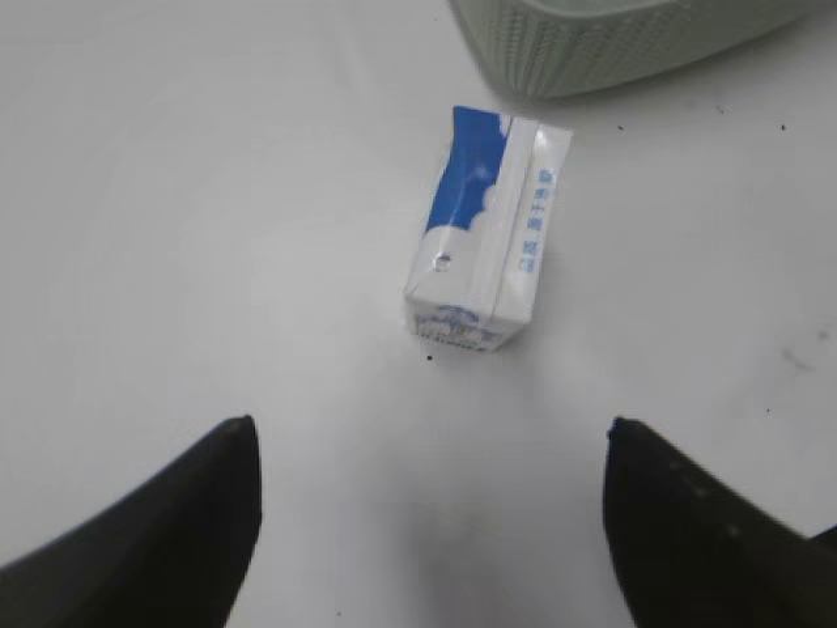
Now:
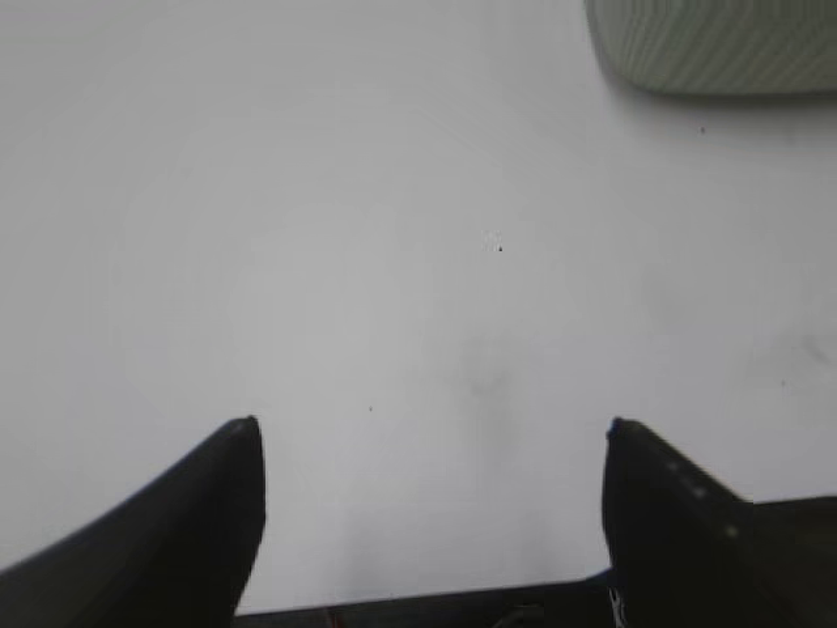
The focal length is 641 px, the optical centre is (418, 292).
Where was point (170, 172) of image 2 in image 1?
[78, 404]
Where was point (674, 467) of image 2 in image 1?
on the gripper
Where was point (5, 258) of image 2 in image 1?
out of view
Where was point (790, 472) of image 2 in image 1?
hidden
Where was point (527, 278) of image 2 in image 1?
[512, 415]
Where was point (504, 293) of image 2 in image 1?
[492, 441]
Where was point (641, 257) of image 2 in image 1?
[626, 355]
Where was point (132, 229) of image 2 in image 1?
[57, 489]
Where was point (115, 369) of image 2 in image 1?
out of view
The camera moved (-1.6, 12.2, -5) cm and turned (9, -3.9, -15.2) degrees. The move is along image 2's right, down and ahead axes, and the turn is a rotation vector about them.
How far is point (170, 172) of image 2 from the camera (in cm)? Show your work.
In image 1: (78, 404)
Lens distortion: small
Without the rotation = (78, 404) rotated by (-9, 3.9, 15.2) degrees = (93, 416)
Disparity in y = 416 - 172 = 244 px
Pixels from centre = 416 - 292 = 124 px
Depth = (focal length * move down - pixels from centre * move ahead) / disparity = (641 * 12.2 - 124 * (-5)) / 244 = (7820.2 - (-620)) / 244 = 8440.2 / 244 = 34.6 cm
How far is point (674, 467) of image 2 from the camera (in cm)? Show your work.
In image 1: it moves with the camera, so can't triangulate
Depth by eye ~ 9.7 cm
